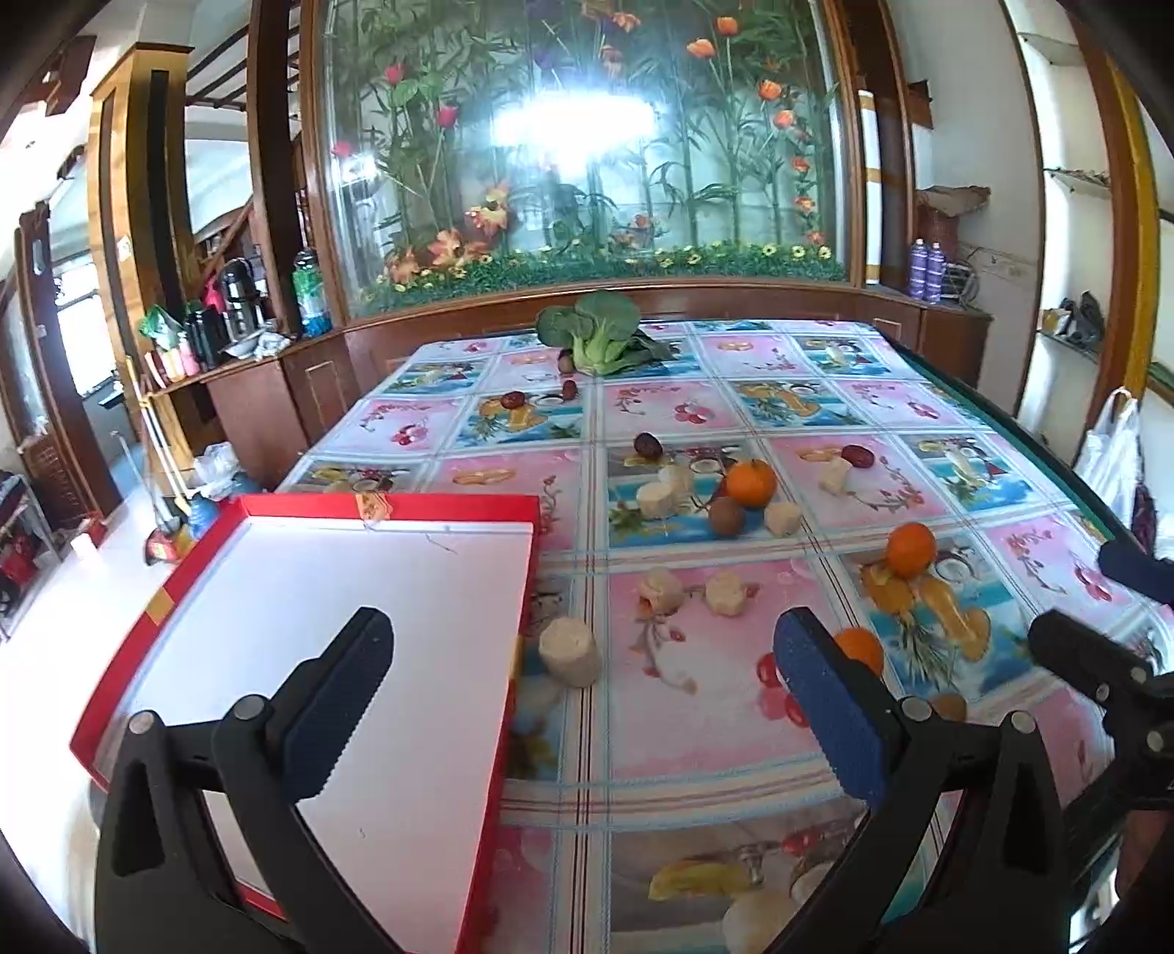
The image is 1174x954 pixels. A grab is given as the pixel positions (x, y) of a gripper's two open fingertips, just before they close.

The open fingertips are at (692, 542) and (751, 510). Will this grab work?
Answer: No

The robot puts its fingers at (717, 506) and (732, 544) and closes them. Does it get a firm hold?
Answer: Yes

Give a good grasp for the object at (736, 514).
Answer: [[691, 509], [758, 544]]

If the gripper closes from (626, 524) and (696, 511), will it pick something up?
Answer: No

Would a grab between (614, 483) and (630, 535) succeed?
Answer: No

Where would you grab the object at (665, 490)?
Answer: [[621, 509], [689, 500]]

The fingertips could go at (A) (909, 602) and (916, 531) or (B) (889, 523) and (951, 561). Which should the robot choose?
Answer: A

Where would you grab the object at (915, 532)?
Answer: [[886, 526], [929, 601]]

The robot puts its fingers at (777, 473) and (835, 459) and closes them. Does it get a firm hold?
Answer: No

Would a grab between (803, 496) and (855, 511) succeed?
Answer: No

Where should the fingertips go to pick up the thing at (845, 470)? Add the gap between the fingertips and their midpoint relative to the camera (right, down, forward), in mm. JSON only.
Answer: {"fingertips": [[809, 477], [858, 491]], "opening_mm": 40, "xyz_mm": [188, 0, 300]}

